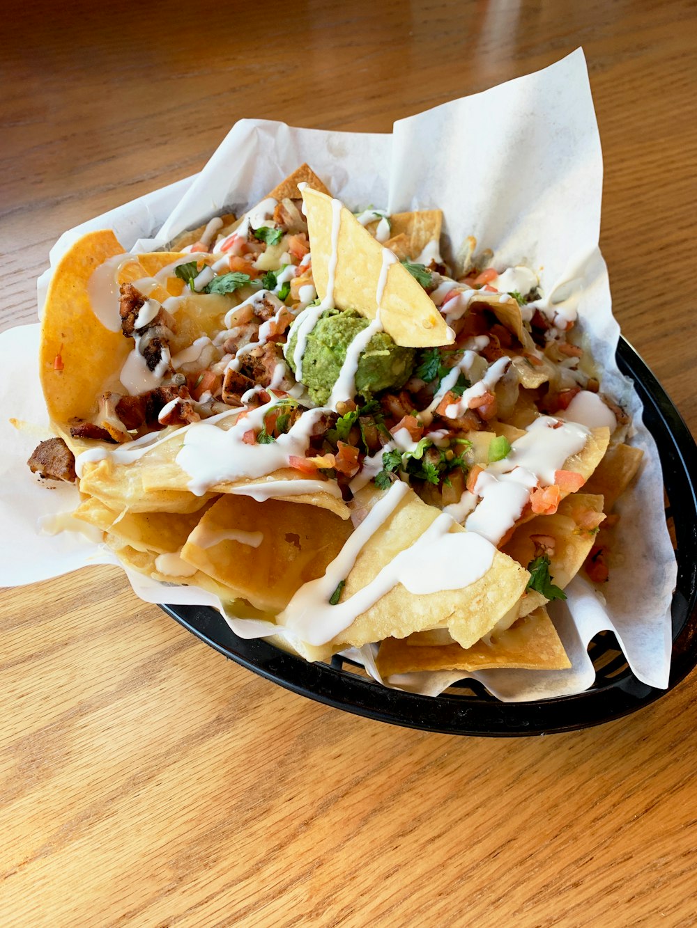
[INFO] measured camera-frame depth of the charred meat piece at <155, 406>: 44.9 cm
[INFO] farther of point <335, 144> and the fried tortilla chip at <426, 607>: Point <335, 144>
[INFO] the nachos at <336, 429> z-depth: 43.0 cm
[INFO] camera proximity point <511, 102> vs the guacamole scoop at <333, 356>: The guacamole scoop at <333, 356>
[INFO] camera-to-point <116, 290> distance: 46.0 cm
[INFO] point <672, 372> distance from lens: 52.5 cm
